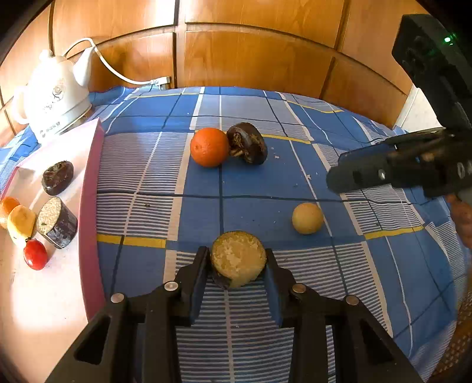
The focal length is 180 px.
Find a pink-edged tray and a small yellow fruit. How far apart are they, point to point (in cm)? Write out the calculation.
Pink-edged tray: at (88, 191), depth ≈ 11.6 cm
Small yellow fruit: at (307, 218), depth ≈ 13.2 cm
Difference in the image plane ≈ 18.0 cm
Depth difference = 13.2 − 11.6 = 1.6 cm
Total distance = √(difference in the image plane² + depth difference²) = √(18.0² + 1.6²) = 18.1 cm
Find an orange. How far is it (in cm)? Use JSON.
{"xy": [209, 146], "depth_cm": 15.8}
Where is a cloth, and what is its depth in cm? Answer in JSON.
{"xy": [383, 265], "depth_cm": 12.6}
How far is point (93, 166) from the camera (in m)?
0.136
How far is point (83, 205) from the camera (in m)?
0.098
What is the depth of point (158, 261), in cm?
11.4
